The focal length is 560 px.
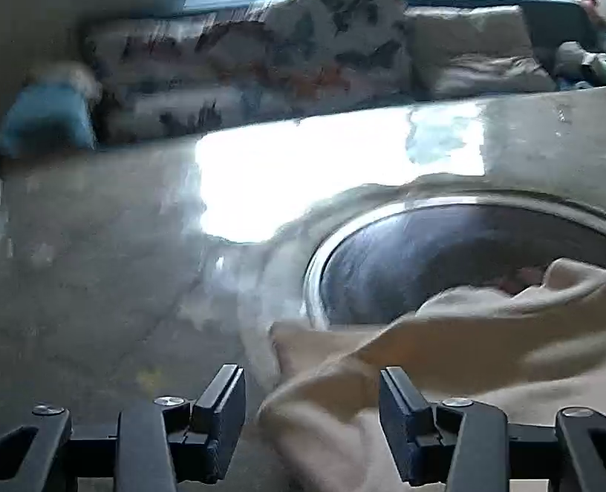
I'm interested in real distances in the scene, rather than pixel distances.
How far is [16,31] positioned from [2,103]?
0.26 metres

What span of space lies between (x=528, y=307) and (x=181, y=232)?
0.24m

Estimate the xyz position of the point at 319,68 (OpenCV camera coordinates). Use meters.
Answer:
(0.055, -0.598, 1.802)

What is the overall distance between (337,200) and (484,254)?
123 millimetres

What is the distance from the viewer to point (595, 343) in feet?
0.81

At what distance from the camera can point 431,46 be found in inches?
76.34

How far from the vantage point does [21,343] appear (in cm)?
27.4

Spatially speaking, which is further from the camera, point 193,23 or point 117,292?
point 193,23

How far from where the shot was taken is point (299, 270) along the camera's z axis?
33.6cm

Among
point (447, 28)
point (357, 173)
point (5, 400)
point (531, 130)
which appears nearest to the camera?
point (5, 400)

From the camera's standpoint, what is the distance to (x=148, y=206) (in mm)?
421

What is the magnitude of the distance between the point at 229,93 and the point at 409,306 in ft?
4.86

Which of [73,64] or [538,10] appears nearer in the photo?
[73,64]

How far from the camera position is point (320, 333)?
10.28 inches

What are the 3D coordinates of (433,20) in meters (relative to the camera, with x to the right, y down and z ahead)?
(0.488, -0.851, 1.926)

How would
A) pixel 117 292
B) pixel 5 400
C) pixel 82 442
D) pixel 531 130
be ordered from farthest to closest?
pixel 531 130 → pixel 117 292 → pixel 5 400 → pixel 82 442

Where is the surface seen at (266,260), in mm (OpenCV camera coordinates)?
(-23, 9, 347)

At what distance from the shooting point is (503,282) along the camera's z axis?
31.8 cm

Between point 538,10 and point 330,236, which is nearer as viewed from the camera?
point 330,236

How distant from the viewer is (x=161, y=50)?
1.64m

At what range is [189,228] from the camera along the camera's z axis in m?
0.39

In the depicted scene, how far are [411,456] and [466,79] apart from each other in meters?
1.93

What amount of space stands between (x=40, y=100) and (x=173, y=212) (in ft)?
3.54
